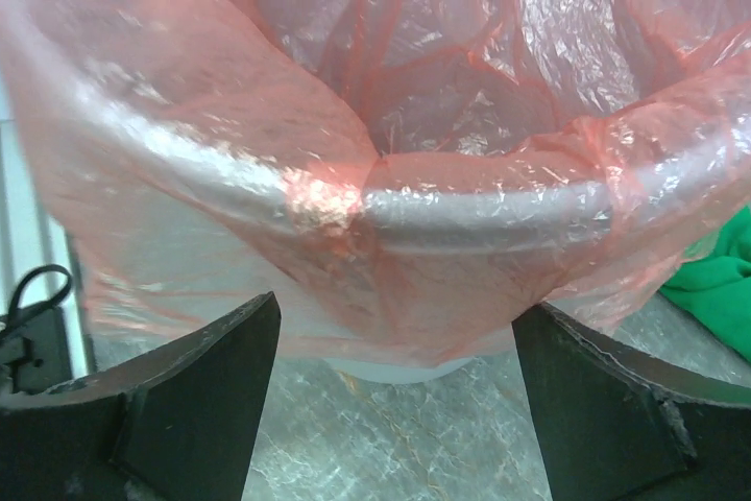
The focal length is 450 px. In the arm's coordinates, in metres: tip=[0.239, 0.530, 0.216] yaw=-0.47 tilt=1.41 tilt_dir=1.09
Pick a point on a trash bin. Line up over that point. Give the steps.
Trash bin: pixel (425, 164)
Spot straight below the gripper: (394, 302)
Error right in the picture ≈ 0.002 m
Error up in the picture ≈ -0.002 m
Picture right, in the arm's axes = (cos(yaw), sin(yaw)) = (cos(-0.47), sin(-0.47)) = (0.892, -0.453)
Picture up, in the arm's axes = (-sin(yaw), cos(yaw)) = (0.453, 0.892)
Move = error right × picture right + error up × picture up = 0.002 × (0.892, -0.453) + (-0.002) × (0.453, 0.892) = (0.001, -0.003) m
New position = tip + move = (0.239, 0.530) + (0.001, -0.003) = (0.240, 0.527) m
Distance to move = √(0.001² + (-0.003)²) = 0.003 m
Lined up already (within 0.02 m)? 0.003 < 0.02, so yes
